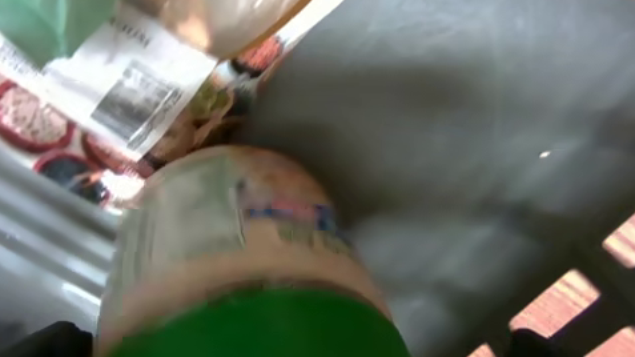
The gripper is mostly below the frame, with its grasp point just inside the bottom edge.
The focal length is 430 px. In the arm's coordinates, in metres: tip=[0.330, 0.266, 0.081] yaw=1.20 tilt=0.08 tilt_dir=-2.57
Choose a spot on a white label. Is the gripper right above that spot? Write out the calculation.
White label: at (123, 87)
Going straight down, the gripper lands at: (304, 223)
Error right in the picture ~ -0.044 m
Error up in the picture ~ 0.050 m
Picture right, in the arm's axes = (cos(yaw), sin(yaw)) = (cos(1.20), sin(1.20)) = (0.362, 0.932)
Picture up, in the arm's axes = (-sin(yaw), cos(yaw)) = (-0.932, 0.362)
Move = error right * picture right + error up * picture up = -0.044 * (0.362, 0.932) + 0.050 * (-0.932, 0.362) = (-0.063, -0.023) m
Goal = tip + move = (0.330, 0.266) + (-0.063, -0.023) = (0.267, 0.243) m
Distance to move = sqrt((-0.063)**2 + (-0.023)**2) = 0.067 m
Lined up (within 0.02 m)? 0.067 >= 0.02, so no
